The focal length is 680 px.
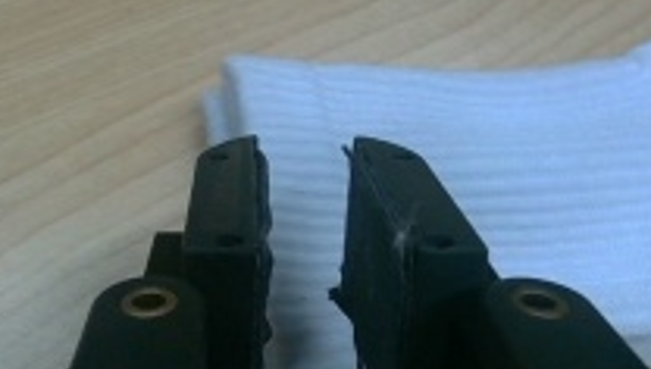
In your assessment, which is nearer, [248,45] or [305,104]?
[305,104]

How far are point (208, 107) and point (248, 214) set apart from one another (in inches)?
3.29

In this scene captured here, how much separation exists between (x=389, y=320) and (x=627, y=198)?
0.295 feet

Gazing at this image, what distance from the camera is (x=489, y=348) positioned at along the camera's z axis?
2.74 inches

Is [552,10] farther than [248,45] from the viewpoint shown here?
Yes

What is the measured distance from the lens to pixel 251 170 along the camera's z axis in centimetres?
8.8

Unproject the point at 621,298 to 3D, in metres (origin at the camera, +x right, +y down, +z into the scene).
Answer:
(0.053, 0.021, 0.131)

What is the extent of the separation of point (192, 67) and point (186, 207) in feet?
0.131

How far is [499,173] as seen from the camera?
14.8cm

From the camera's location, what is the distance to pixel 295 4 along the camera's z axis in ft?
0.599

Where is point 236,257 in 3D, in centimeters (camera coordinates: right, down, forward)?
(-1.0, 0.8, 7.2)

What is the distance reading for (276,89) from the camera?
14.0 centimetres

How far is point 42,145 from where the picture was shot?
0.486ft

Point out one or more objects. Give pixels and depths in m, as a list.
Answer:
- sock [577,176]: 0.151 m

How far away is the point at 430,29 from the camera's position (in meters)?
0.186

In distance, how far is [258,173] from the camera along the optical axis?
3.52 inches

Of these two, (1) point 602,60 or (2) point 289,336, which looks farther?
(1) point 602,60
